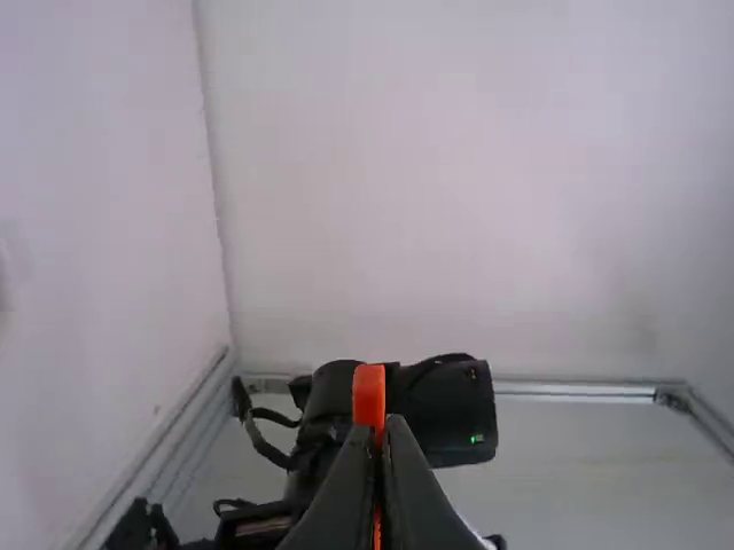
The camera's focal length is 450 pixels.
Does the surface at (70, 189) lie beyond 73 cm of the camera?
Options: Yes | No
No
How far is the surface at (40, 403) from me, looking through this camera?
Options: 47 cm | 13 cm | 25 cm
47 cm
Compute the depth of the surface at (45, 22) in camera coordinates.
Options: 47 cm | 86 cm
47 cm
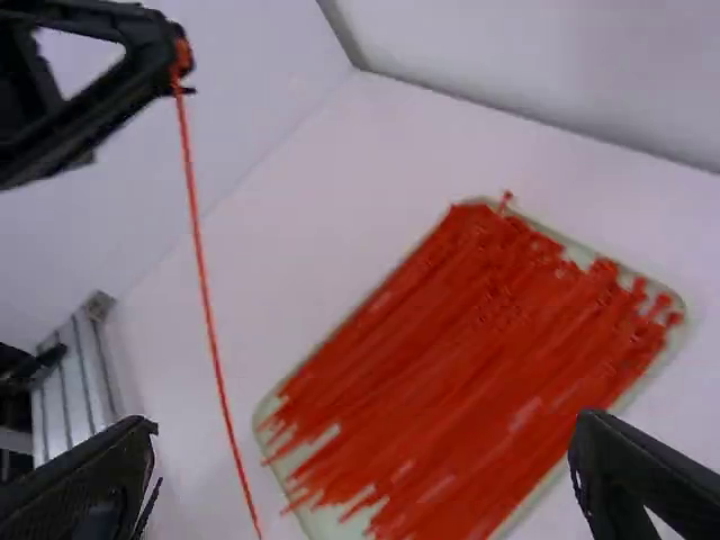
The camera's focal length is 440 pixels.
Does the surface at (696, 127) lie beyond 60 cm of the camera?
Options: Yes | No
No
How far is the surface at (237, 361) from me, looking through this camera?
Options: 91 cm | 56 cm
56 cm
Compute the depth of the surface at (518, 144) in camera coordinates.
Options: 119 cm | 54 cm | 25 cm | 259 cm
54 cm
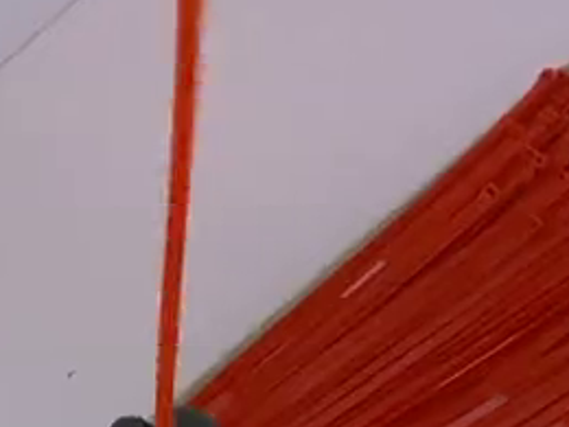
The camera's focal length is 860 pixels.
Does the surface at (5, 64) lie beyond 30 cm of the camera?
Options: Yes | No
Yes
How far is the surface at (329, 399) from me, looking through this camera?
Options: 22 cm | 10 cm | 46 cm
46 cm
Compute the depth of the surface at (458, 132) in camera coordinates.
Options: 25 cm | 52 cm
52 cm
